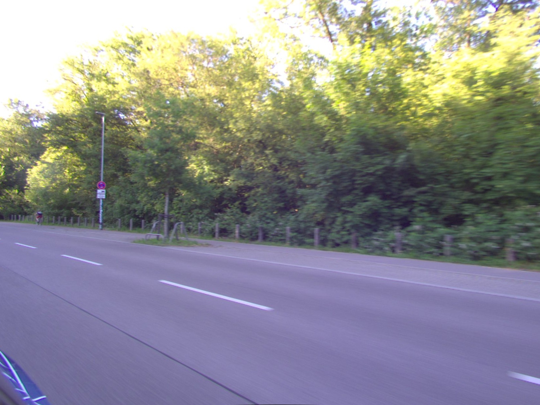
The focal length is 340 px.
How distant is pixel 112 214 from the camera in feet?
94.3

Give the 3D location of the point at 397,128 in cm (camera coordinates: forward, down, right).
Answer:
(1191, -256, 455)

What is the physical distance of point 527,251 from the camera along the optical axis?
8.67m

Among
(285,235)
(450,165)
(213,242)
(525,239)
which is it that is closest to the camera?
(525,239)

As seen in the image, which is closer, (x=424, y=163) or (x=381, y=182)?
(x=424, y=163)

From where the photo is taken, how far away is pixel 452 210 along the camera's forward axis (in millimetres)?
10843

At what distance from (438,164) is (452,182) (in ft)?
8.81

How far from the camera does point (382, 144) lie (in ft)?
43.5

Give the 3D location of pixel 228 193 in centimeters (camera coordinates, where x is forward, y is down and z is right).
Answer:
(1942, -49, -234)

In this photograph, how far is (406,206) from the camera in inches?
478

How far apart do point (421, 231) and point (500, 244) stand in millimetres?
2178

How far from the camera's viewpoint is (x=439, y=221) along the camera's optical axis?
11410 mm

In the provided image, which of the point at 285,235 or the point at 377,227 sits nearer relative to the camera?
the point at 377,227

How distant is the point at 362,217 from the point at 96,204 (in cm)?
2727

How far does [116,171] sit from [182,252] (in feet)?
63.4

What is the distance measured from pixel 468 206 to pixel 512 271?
285 centimetres

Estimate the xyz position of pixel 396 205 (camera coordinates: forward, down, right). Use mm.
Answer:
(12664, 119, 4806)

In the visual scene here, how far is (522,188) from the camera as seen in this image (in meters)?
9.30

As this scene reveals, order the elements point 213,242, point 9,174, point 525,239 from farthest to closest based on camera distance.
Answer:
point 9,174, point 213,242, point 525,239

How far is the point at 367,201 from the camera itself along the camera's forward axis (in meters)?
12.5

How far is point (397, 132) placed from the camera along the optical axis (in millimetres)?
11046

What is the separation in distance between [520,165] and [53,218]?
134 ft

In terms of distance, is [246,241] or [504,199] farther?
[246,241]
